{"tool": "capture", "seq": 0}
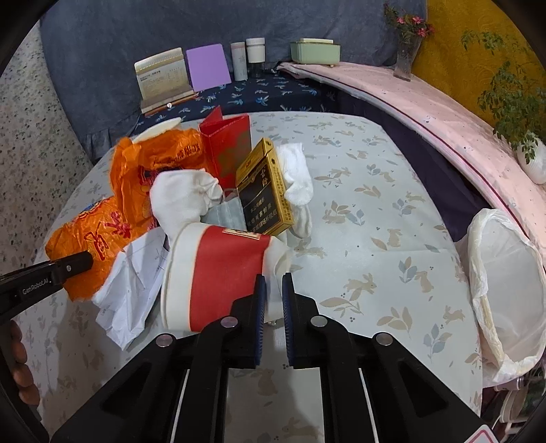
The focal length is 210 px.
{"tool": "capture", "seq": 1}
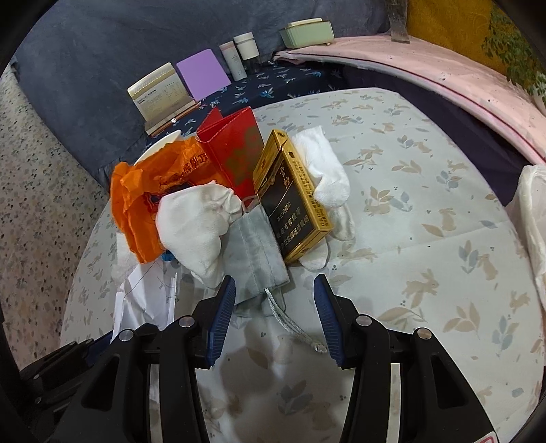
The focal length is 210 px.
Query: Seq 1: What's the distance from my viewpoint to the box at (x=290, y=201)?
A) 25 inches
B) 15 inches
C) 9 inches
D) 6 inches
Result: D
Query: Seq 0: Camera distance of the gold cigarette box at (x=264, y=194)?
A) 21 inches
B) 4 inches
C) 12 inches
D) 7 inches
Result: D
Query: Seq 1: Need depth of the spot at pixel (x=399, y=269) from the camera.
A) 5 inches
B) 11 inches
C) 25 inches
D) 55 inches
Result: A
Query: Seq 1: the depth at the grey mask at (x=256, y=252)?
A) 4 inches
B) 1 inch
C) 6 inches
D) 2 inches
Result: C
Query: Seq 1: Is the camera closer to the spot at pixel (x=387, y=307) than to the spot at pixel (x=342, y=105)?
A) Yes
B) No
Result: A
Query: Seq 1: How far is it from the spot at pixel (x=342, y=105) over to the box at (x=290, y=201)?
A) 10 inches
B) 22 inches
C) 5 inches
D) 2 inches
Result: A
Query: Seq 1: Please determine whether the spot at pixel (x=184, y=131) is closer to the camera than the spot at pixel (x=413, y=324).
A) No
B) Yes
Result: A
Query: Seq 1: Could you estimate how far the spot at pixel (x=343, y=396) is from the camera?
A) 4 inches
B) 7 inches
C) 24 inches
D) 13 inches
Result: A
